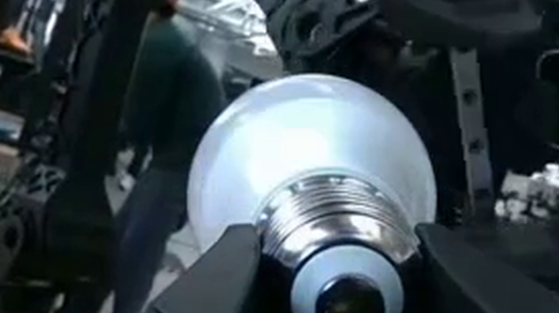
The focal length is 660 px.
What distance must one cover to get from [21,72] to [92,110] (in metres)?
2.627

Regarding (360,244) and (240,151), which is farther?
(240,151)

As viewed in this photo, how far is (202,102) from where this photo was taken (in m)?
2.221

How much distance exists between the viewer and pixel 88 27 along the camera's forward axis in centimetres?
53.4

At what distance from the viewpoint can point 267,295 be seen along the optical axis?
0.098 m

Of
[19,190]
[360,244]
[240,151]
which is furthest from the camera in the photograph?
[19,190]

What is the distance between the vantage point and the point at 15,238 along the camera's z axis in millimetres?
518

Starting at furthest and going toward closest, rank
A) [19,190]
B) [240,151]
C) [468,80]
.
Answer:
[19,190] → [468,80] → [240,151]

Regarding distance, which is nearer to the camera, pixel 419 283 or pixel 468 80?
pixel 419 283

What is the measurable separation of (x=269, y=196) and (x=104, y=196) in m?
0.447

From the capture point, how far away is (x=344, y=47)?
35.1 cm

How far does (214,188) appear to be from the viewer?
12.6cm

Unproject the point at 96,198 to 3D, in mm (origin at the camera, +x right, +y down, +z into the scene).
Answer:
(-147, 33, 534)

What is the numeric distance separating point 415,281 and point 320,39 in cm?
27.6

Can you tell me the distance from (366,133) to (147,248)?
7.414 ft

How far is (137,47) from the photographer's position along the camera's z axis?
545 millimetres

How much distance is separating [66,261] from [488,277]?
19.10 inches

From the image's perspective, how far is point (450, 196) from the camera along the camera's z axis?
269mm

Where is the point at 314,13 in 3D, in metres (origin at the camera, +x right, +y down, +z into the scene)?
(0.019, -0.081, 0.368)

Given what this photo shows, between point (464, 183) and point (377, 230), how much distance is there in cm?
18.1

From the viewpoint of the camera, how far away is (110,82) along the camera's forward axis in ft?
1.756

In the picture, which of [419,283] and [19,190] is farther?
[19,190]

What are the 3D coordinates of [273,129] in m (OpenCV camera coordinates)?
(-0.001, -0.005, 0.126)
